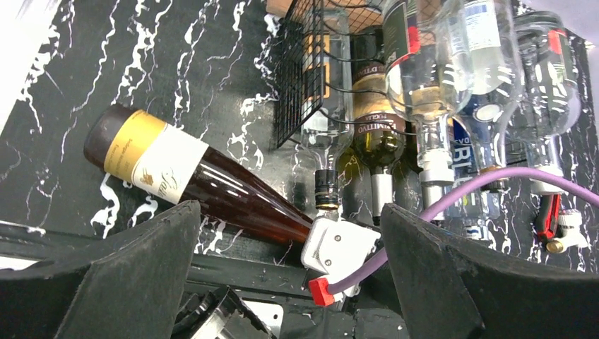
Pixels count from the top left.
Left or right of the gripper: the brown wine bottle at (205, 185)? left
